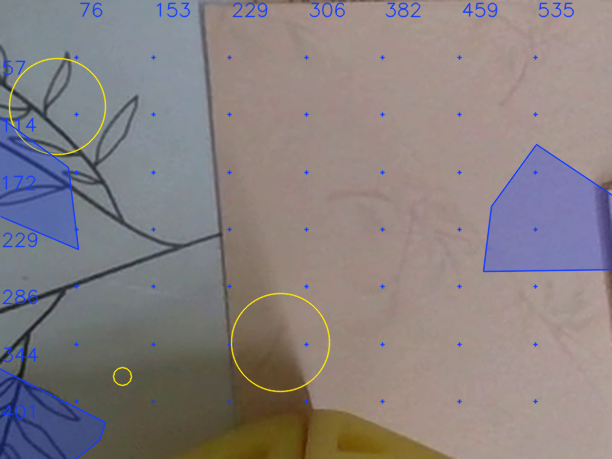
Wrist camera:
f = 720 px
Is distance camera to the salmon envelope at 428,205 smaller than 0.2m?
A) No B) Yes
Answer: B) Yes
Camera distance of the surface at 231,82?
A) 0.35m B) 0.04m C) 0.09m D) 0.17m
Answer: C) 0.09m
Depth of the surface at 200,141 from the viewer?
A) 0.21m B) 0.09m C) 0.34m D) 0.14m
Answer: B) 0.09m
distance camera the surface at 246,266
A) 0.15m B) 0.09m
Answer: B) 0.09m
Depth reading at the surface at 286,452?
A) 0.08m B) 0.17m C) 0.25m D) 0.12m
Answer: A) 0.08m
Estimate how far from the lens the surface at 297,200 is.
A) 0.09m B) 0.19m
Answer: A) 0.09m
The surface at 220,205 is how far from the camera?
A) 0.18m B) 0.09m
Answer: B) 0.09m
